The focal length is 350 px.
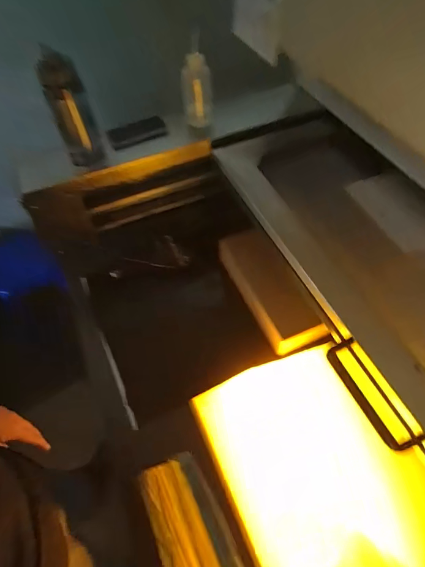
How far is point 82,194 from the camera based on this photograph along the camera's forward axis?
0.860m

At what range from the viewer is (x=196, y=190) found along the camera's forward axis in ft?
3.235

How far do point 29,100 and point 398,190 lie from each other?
2.784ft

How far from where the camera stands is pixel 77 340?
1.095 meters

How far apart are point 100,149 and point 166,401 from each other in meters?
0.752

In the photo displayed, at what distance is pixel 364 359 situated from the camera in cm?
61.7

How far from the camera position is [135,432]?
108.6cm

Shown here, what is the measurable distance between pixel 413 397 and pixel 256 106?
80.7 cm

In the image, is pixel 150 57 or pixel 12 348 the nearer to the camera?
pixel 150 57

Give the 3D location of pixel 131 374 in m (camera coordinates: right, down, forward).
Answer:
(-0.254, 0.285, 1.104)

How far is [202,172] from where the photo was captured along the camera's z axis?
94.9 centimetres

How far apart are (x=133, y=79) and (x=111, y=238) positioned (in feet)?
1.348

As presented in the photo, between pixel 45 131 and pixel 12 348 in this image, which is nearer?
pixel 45 131

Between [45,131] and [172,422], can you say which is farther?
[172,422]

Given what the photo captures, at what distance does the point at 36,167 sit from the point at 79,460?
862mm

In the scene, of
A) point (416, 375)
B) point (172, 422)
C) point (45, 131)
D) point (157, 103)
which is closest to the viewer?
point (416, 375)

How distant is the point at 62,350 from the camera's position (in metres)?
1.103

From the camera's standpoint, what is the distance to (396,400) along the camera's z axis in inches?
22.58

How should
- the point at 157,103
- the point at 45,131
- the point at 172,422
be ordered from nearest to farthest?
the point at 45,131 → the point at 157,103 → the point at 172,422

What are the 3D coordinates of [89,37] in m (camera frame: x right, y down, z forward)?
(-0.265, -0.529, 0.757)

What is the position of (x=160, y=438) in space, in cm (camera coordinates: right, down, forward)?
(-16.0, 47.7, 108.6)

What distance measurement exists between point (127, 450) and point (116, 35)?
1.083 metres

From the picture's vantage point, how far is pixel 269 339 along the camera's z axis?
33.74 inches
